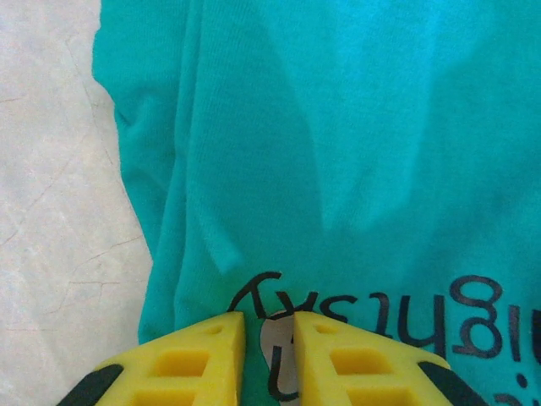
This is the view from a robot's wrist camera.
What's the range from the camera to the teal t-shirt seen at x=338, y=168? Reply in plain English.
The range from the camera to the teal t-shirt seen at x=338, y=168 is 85 millimeters.
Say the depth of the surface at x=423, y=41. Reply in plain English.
The camera is separated from the surface at x=423, y=41 by 85 millimeters.
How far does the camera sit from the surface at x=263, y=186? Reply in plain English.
The distance from the camera to the surface at x=263, y=186 comes out to 82 millimeters.
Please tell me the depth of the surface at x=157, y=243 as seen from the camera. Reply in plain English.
Judging by eye, the surface at x=157, y=243 is 92 millimeters from the camera.
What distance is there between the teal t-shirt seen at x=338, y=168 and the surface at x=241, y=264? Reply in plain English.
The real-world distance between the teal t-shirt seen at x=338, y=168 and the surface at x=241, y=264 is approximately 35 millimeters.
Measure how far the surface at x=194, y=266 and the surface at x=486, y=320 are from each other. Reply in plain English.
The actual distance between the surface at x=194, y=266 and the surface at x=486, y=320 is close to 80 millimeters.
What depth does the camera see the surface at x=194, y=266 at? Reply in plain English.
The distance between the lens and the surface at x=194, y=266 is 83 millimeters.
